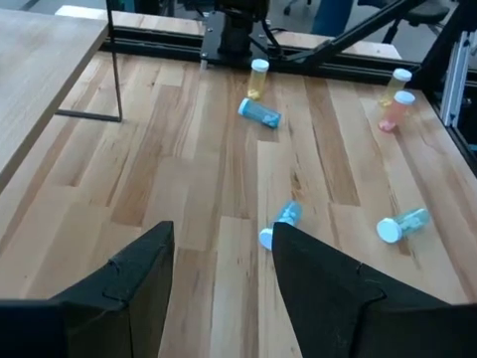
Question: If the robot shifts sideways to the camera's right, does it go toward or away from the white cap seen at (389, 229)?
Answer: toward

Question: With the camera's leftward direction counted as positive, is the sideways correction the gripper needs to line up with the white cap seen at (389, 229) negative or positive?
Answer: negative

